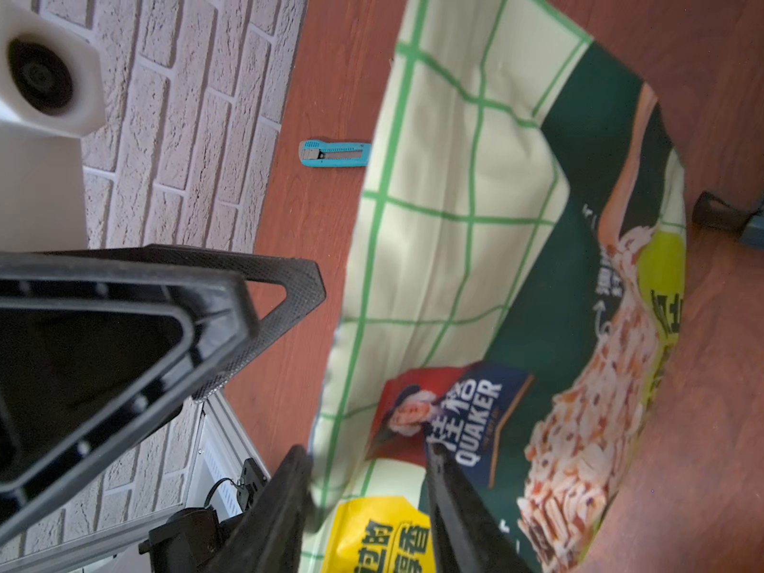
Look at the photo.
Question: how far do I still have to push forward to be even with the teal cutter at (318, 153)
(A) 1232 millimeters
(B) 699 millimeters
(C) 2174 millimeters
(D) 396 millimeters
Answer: (D)

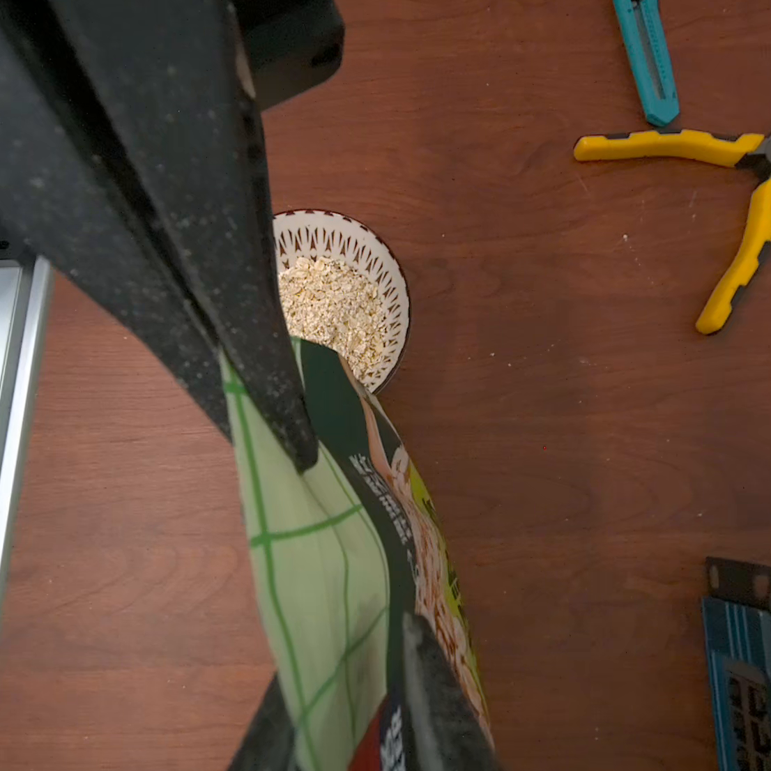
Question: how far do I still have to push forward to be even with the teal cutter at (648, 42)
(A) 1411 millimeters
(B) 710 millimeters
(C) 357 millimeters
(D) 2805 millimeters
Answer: (C)

